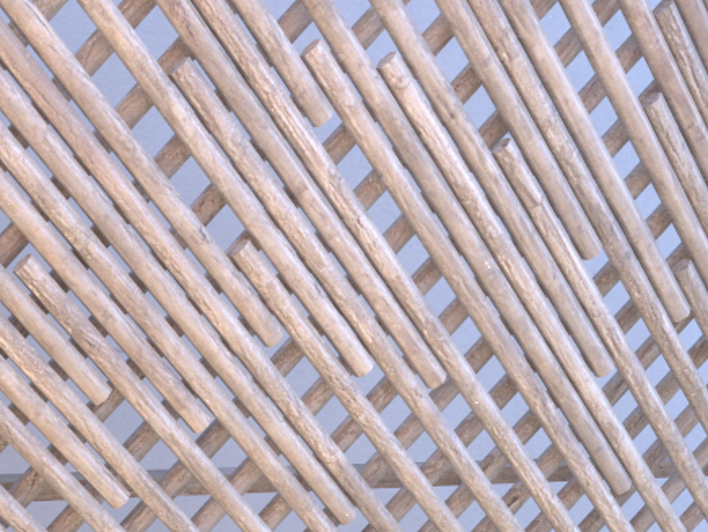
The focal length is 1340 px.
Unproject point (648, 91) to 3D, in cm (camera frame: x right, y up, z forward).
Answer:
(44, 23, 237)

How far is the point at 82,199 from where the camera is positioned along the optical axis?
1.86m

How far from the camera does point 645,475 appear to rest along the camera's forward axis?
2351 millimetres

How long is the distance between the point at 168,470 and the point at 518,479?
0.66m

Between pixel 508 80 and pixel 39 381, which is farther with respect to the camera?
pixel 508 80

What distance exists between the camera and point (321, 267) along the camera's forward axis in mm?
2028

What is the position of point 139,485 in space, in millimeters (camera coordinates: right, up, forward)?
(-297, -285, 1905)

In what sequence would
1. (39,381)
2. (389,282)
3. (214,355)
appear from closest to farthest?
(39,381)
(214,355)
(389,282)

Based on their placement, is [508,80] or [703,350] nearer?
[508,80]

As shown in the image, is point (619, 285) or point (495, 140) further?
point (619, 285)

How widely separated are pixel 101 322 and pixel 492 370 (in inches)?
74.5

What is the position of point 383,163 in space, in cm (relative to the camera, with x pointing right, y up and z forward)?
(4, 13, 207)

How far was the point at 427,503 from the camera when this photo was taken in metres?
2.15

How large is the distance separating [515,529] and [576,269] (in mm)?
398

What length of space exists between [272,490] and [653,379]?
1928 millimetres

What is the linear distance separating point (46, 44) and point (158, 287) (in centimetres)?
31

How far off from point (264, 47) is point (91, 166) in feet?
0.92

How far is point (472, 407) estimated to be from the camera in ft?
7.18

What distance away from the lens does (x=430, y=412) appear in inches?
83.9

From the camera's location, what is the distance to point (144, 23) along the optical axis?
10.7ft

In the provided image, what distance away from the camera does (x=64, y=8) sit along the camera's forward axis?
3.18 meters

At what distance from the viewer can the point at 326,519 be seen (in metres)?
2.06

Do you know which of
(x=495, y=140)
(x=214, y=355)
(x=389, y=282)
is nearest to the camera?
(x=214, y=355)
